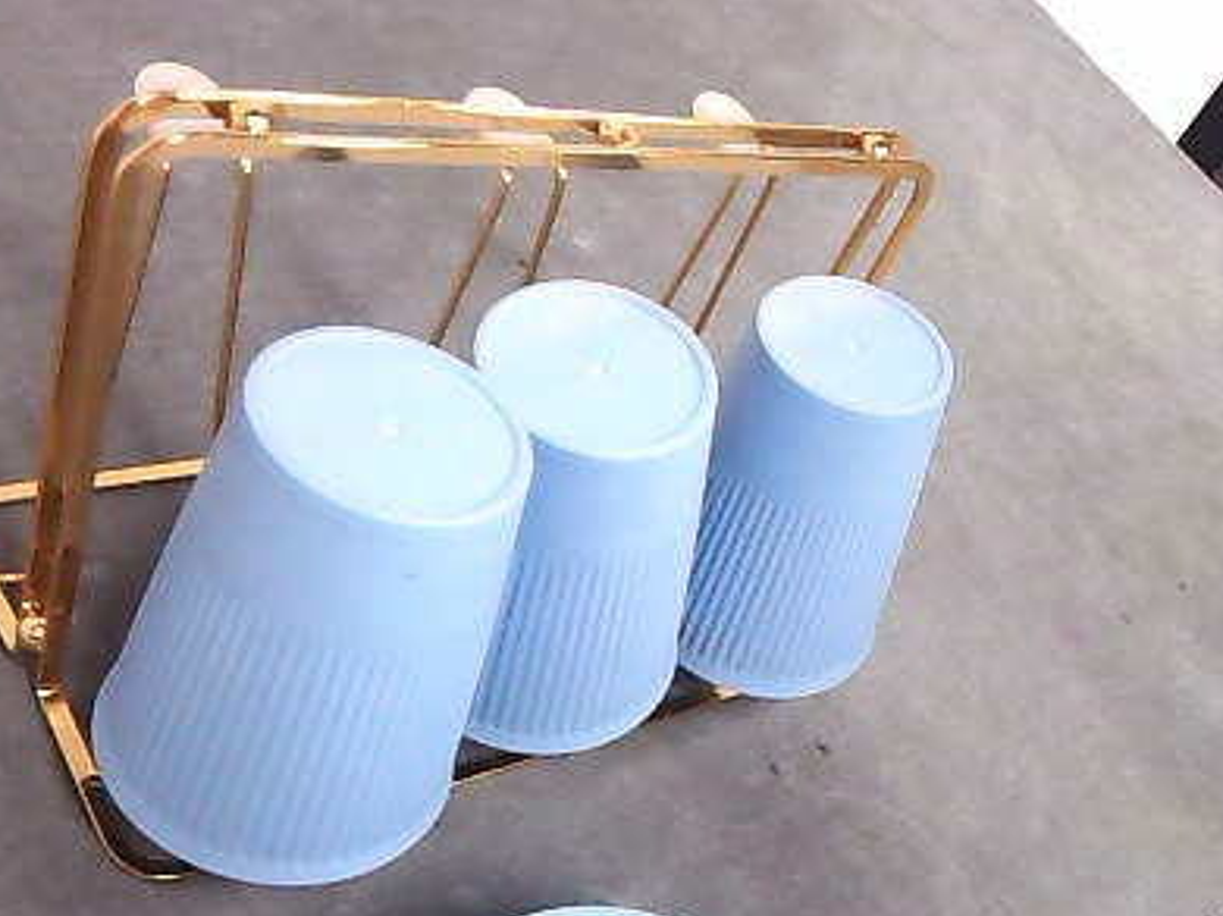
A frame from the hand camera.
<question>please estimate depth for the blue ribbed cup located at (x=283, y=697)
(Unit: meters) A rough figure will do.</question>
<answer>0.29m</answer>
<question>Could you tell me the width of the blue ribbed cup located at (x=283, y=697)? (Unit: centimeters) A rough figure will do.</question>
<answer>7cm</answer>
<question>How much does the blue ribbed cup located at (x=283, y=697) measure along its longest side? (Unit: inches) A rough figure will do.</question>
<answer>5in</answer>
